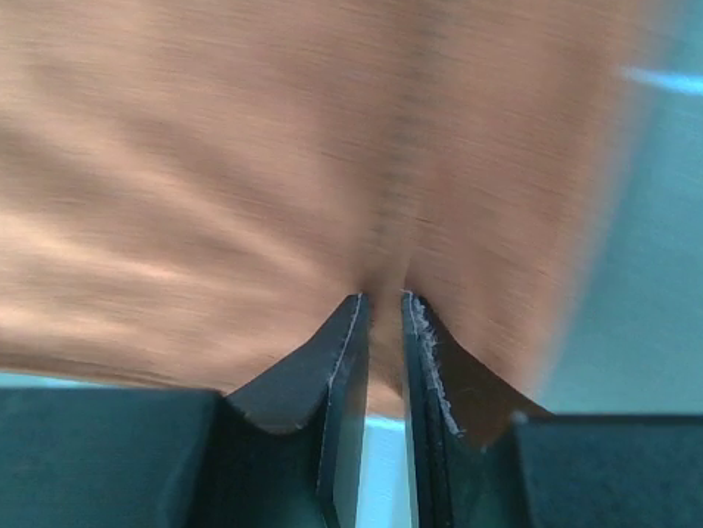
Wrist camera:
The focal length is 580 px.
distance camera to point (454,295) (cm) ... 15.4
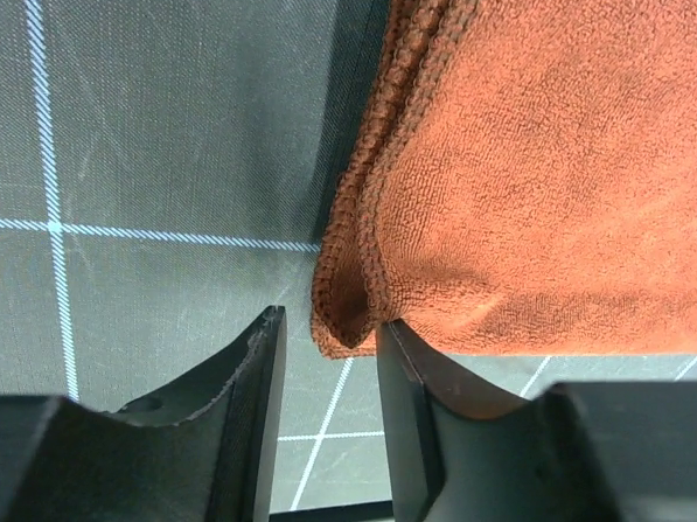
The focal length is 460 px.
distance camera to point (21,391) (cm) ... 16.0
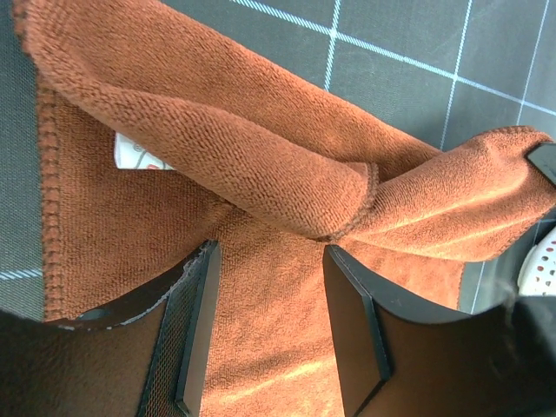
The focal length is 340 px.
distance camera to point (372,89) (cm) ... 18.7
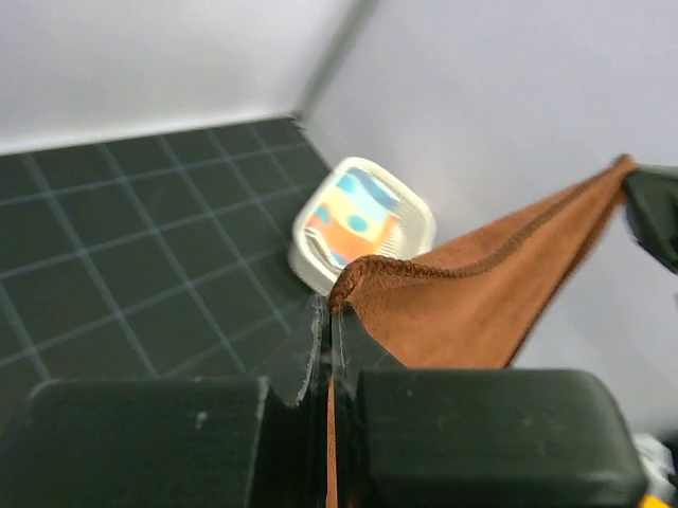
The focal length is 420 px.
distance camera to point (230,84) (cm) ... 81.3
